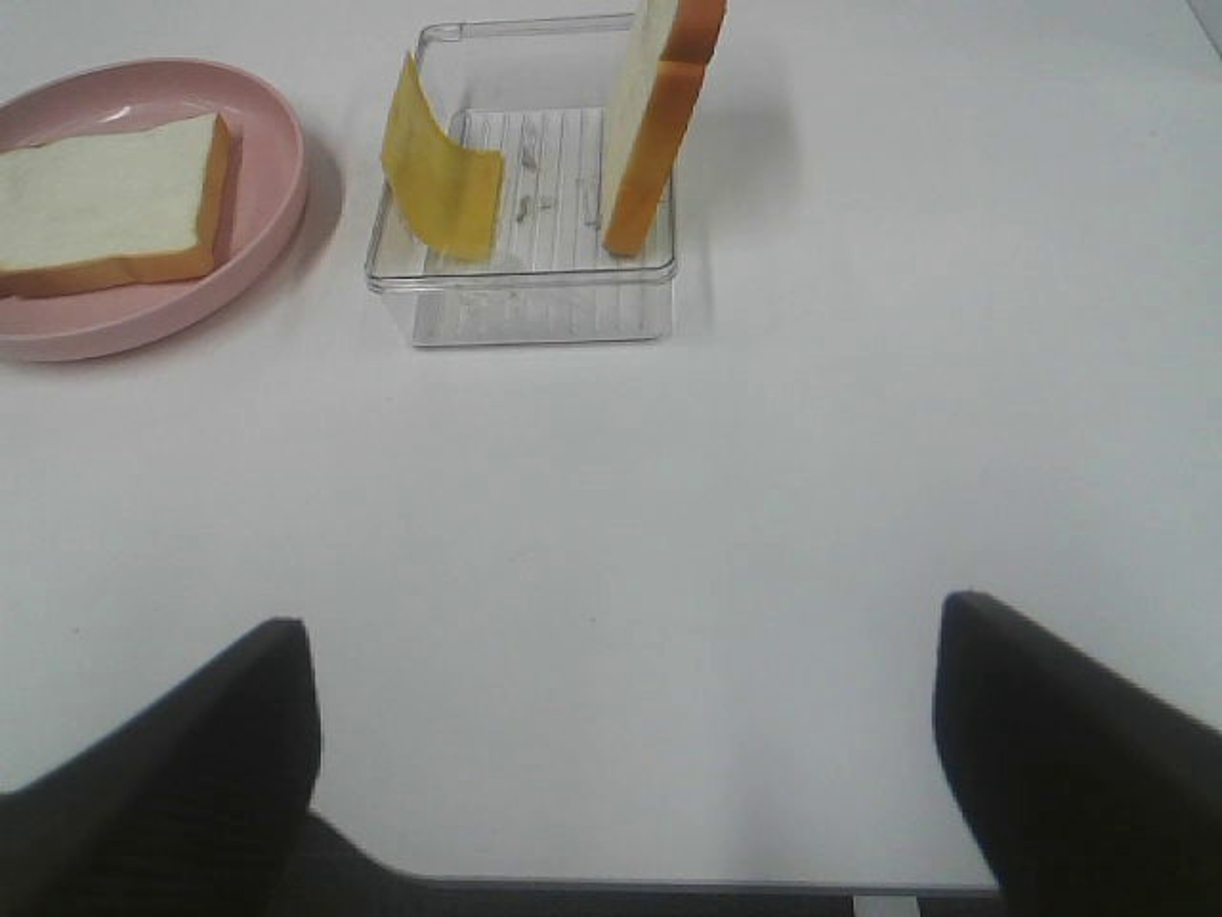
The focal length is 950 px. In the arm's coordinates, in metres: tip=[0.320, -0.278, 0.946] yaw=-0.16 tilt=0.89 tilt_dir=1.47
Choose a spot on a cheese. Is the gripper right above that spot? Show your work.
Cheese: pixel (443, 182)
Spot straight below the gripper: (643, 860)
Gap right in the image ≈ -0.096 m
Gap up in the image ≈ 0.316 m
Image right, in the arm's axes = (cos(yaw), sin(yaw)) = (cos(-0.16), sin(-0.16)) = (0.987, -0.159)
Image up, in the arm's axes = (-sin(yaw), cos(yaw)) = (0.159, 0.987)
Move = gap right · image right + gap up · image up = -0.096 · (0.987, -0.159) + 0.316 · (0.159, 0.987) = (-0.045, 0.327) m
Goal = tip + move = (0.320, -0.278) + (-0.045, 0.327) = (0.275, 0.049) m
Distance to move = √((-0.045)² + 0.327²) = 0.330 m
Lined up (within 0.02 m)? 0.330 ≥ 0.02, so no
